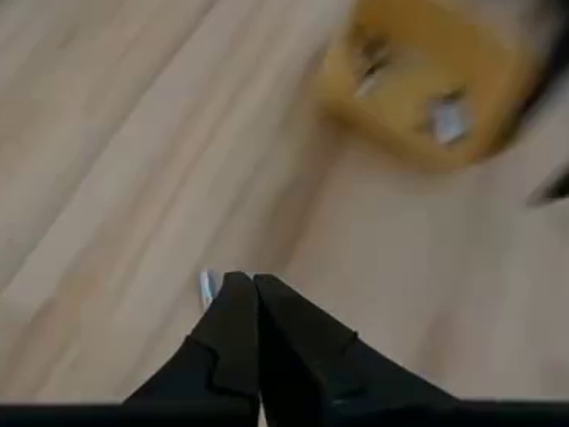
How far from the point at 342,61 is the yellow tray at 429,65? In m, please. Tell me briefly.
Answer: The distance from the yellow tray at 429,65 to the point at 342,61 is 0.096m.
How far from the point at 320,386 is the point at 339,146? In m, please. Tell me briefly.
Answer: The distance from the point at 339,146 to the point at 320,386 is 0.324m.
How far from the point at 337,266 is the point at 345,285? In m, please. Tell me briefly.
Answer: The distance from the point at 345,285 to the point at 337,266 is 0.013m.
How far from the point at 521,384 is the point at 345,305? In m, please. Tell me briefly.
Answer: The distance from the point at 345,305 to the point at 521,384 is 0.145m.
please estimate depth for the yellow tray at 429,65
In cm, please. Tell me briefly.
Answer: The distance between the lens and the yellow tray at 429,65 is 43.3cm.
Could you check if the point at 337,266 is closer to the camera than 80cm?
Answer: Yes.
